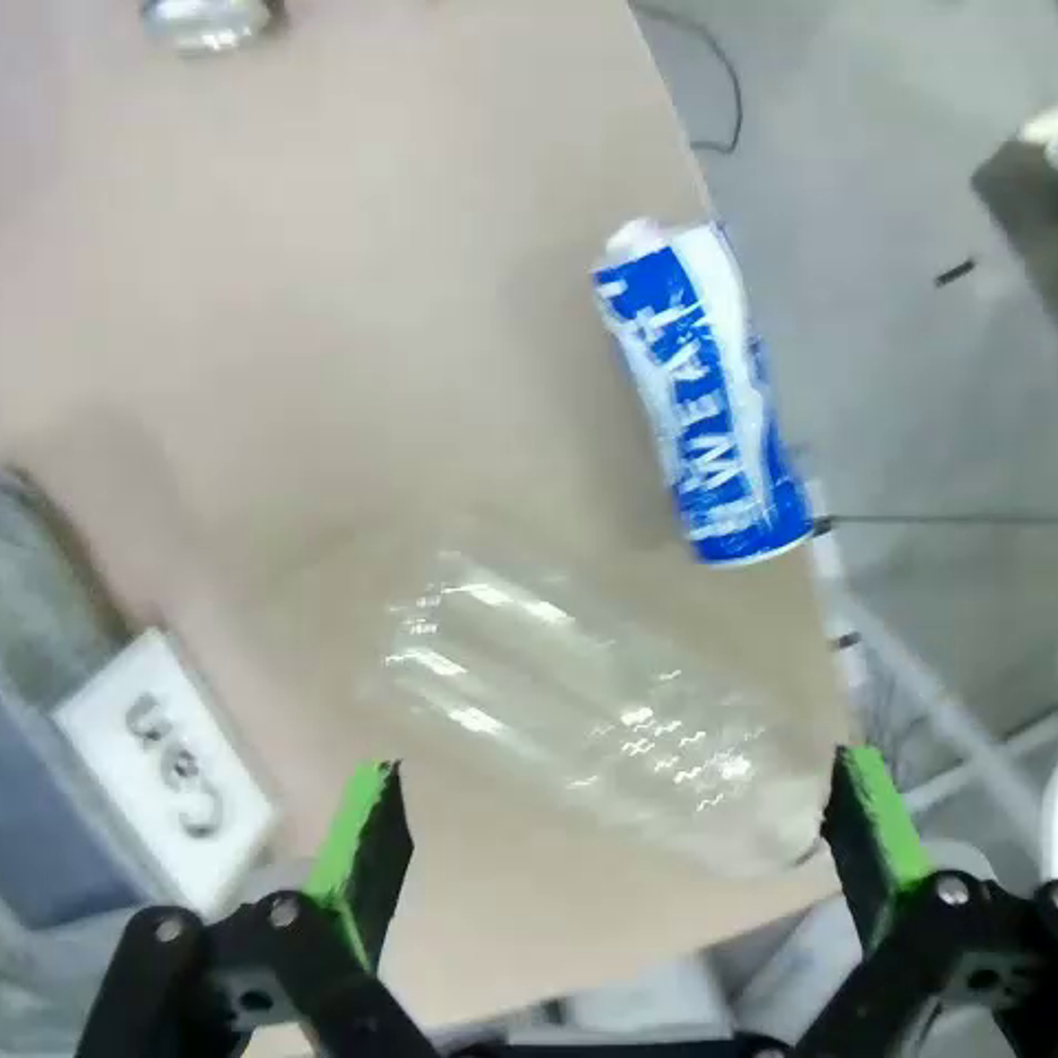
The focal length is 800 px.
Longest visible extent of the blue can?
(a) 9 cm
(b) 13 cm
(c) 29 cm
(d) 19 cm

(b)

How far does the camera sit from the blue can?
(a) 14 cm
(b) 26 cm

(b)

